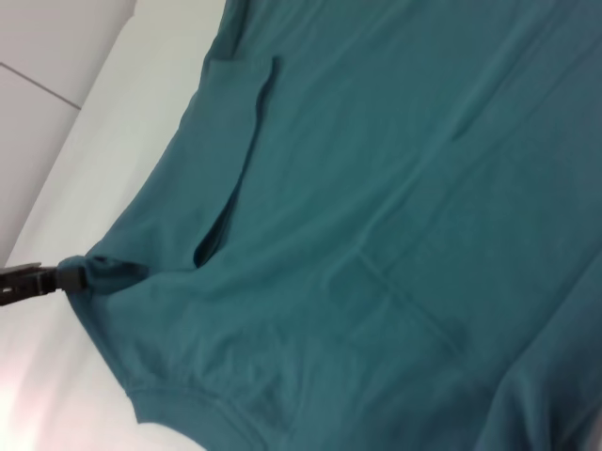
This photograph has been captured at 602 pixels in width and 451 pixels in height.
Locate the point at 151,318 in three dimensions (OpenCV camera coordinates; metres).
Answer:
(-0.118, 0.069, 0.438)

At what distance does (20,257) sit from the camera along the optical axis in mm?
768

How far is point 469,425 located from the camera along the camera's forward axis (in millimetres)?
236

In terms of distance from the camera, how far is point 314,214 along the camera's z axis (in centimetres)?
35.6

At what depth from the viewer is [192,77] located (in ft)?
1.941

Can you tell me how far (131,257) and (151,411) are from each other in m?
0.149

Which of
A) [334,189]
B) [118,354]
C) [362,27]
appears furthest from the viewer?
[118,354]

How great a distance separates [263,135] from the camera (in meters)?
0.438

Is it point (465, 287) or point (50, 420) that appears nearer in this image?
point (465, 287)

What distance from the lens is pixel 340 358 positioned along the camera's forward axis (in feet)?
0.965

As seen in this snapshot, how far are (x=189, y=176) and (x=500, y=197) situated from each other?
29.5 cm

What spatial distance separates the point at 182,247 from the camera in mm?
452

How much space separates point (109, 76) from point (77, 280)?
0.416m

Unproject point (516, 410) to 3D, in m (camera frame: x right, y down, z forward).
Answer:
(0.082, 0.071, 0.224)

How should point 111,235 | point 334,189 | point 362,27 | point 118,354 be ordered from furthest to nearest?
1. point 111,235
2. point 118,354
3. point 362,27
4. point 334,189

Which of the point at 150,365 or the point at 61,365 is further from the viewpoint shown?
the point at 61,365

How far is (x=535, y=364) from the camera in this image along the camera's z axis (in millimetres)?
225

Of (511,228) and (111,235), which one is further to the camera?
(111,235)

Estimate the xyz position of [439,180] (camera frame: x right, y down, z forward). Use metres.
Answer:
(0.068, -0.024, 0.292)

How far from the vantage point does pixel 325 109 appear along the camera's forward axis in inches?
15.52

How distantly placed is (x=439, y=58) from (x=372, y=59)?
58mm

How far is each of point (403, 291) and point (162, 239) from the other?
26.1 centimetres

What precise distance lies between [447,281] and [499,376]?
49mm
